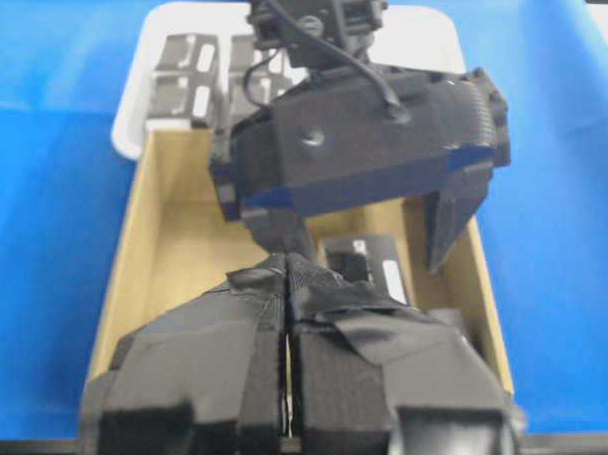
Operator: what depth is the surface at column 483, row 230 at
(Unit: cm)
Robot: 46.7
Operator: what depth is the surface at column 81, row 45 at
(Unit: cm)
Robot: 60.7
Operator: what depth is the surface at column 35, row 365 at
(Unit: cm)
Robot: 38.1
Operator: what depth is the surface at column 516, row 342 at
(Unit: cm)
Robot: 40.4
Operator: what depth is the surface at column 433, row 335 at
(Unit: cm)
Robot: 6.8
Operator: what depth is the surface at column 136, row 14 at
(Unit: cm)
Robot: 64.5
